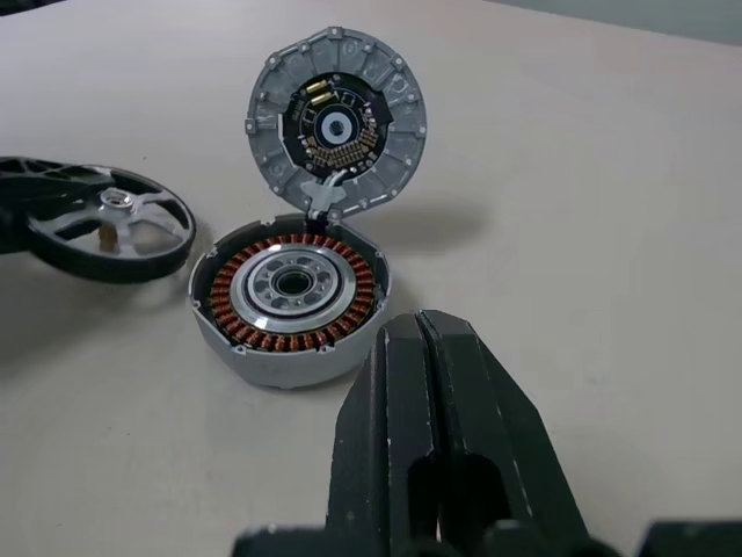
Prompt: Which side of the housing, left or right in the camera view, faces away from the rotor?
Response: Right.

Prompt: If an outpainting tool extended the scene outward past the rotor, away from the housing, which border would grow, left or right?
Response: Left.

